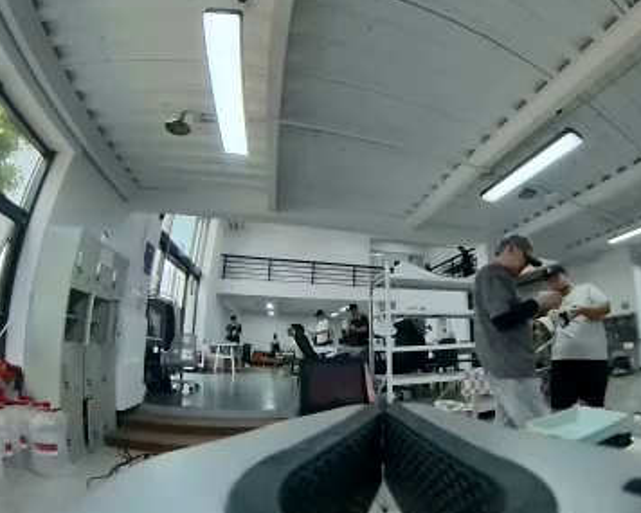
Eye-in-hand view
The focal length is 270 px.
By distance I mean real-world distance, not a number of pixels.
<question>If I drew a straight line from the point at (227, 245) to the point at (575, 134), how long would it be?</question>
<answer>6.07 metres.</answer>
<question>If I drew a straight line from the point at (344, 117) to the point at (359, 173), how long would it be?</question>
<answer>0.84 metres.</answer>
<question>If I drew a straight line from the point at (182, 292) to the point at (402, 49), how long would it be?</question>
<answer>6.09 metres.</answer>
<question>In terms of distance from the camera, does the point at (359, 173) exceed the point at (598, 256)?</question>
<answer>No.</answer>
